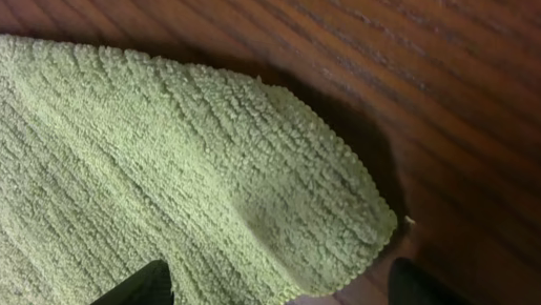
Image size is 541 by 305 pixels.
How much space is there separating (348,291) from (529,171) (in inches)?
2.46

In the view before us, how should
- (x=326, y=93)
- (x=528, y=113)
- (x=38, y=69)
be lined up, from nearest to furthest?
(x=528, y=113) < (x=326, y=93) < (x=38, y=69)

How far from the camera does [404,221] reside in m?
0.100

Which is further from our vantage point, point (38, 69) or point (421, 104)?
point (38, 69)

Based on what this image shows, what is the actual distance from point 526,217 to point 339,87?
0.061 meters

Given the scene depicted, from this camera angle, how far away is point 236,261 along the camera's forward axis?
114mm

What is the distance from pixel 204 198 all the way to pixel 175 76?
42mm

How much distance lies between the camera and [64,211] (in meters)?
0.145

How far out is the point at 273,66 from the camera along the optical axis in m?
0.113

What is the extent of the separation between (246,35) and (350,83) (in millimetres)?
39

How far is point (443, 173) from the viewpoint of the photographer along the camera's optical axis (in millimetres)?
94

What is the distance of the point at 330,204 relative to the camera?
0.304 feet

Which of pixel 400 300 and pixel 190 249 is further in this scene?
pixel 190 249

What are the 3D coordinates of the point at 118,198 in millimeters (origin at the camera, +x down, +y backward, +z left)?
(18, -135, 60)

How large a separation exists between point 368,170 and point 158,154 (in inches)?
2.81

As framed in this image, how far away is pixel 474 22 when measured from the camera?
3.45 inches

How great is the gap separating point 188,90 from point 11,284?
0.425 feet

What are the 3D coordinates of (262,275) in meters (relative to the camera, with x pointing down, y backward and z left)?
(0.040, -0.111, 0.003)

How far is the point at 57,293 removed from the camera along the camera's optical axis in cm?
14.5

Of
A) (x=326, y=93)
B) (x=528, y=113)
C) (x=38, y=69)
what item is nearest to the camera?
(x=528, y=113)

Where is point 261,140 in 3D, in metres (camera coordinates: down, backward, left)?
(-0.003, -0.098, 0.003)

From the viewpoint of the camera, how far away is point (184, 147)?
111 millimetres

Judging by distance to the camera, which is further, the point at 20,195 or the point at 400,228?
the point at 20,195
